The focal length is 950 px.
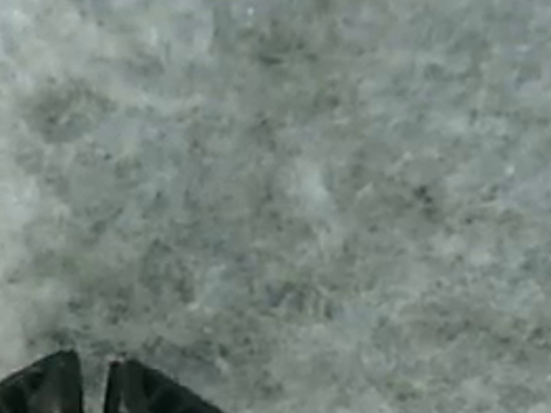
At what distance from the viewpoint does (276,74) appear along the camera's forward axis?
118 millimetres

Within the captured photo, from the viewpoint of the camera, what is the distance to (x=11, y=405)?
11.0 centimetres

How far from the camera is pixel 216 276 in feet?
0.404

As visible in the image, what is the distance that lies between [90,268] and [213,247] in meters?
0.016

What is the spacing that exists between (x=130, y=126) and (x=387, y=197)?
0.034m

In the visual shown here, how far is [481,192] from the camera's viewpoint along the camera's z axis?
125mm

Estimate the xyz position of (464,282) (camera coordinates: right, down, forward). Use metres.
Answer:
(0.024, 0.010, 0.128)

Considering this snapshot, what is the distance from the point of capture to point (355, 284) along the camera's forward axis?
12.6 centimetres

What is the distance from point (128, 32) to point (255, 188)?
0.025 metres

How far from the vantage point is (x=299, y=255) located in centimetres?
12.4

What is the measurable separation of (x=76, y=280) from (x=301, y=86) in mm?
38

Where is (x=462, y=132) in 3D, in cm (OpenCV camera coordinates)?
(2.3, -0.9, 12.3)

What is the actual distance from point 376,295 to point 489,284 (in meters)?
0.014

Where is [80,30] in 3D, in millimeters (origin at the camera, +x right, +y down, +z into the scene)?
(-24, -21, 113)

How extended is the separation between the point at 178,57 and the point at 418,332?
4.8cm

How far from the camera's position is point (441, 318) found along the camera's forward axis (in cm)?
12.9

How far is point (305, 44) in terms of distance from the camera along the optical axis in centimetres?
11.8

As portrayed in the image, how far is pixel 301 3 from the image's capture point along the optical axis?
11.6cm
